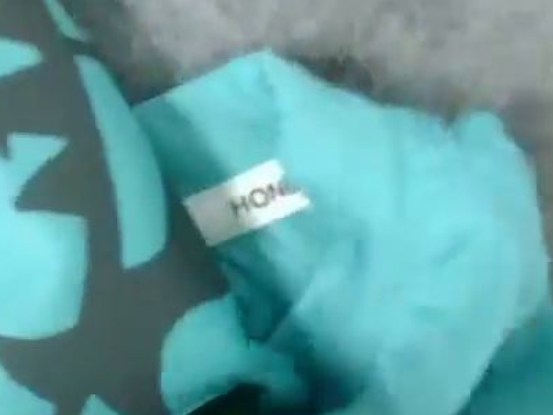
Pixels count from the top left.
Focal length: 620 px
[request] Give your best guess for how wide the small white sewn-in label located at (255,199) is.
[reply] 1.1 cm
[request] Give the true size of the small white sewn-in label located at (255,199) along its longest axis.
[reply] 2.1 cm
